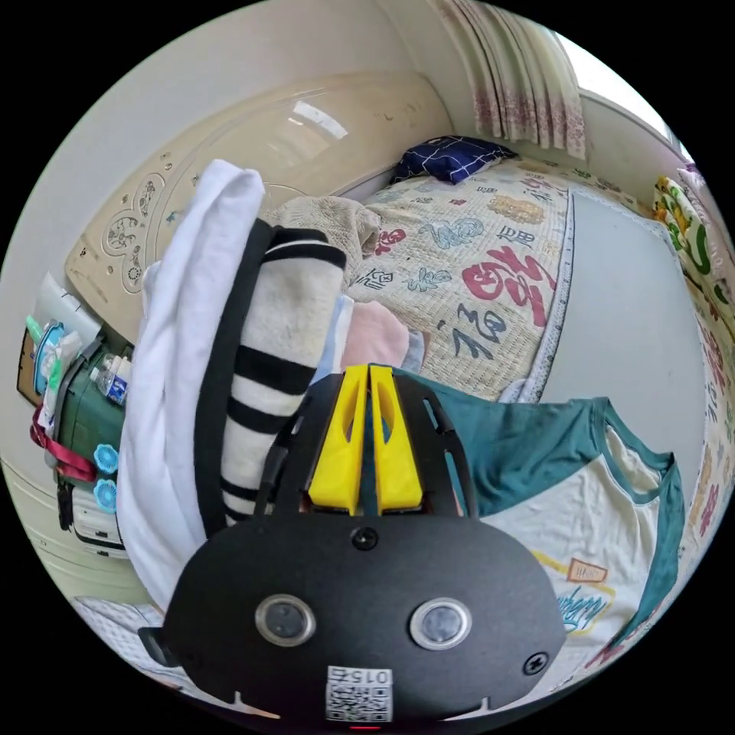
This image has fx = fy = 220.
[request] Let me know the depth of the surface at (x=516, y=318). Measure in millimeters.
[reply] Roughly 356 mm
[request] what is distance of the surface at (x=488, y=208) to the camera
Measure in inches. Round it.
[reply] Roughly 21 in
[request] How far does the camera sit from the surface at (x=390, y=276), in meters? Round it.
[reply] Roughly 0.52 m
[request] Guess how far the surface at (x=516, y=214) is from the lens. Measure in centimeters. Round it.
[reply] Roughly 48 cm
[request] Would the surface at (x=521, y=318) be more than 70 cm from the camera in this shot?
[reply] No
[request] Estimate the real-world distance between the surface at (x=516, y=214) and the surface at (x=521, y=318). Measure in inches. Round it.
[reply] Roughly 18 in
